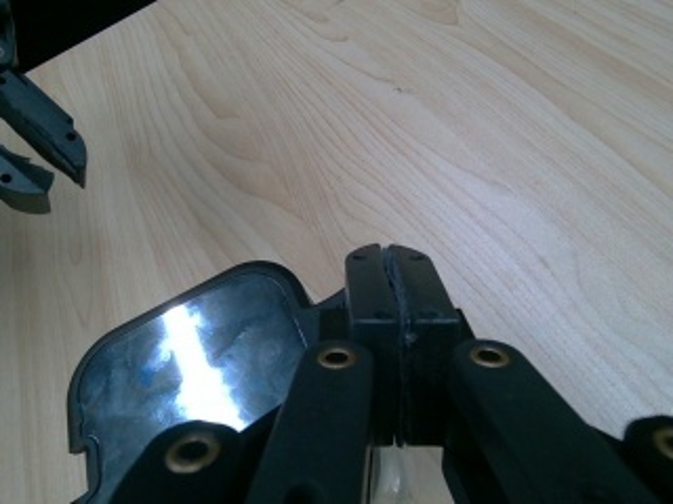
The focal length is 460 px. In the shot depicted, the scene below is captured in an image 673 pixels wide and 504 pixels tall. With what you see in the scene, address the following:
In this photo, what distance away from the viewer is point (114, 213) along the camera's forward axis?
29.8 cm

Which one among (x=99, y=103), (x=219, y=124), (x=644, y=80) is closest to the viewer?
(x=644, y=80)

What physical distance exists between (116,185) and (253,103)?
0.109 m

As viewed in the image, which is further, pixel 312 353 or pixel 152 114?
pixel 152 114

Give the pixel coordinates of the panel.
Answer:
[188,355]

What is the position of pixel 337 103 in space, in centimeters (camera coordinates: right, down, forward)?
(0.1, -9.6, 29.5)

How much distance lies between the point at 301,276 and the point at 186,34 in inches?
10.86

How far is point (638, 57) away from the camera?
24.9 centimetres

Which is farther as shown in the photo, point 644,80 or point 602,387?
point 644,80

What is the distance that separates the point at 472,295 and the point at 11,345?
25.6 cm

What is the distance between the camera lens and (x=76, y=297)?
0.881 ft

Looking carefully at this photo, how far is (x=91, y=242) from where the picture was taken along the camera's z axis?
0.289m

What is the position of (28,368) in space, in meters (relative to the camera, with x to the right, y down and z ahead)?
(-0.168, 0.064, 0.251)

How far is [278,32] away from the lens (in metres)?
0.356

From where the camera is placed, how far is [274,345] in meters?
0.109

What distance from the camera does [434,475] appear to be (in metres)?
0.173

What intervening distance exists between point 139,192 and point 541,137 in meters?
0.247

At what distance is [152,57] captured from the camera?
0.386 metres
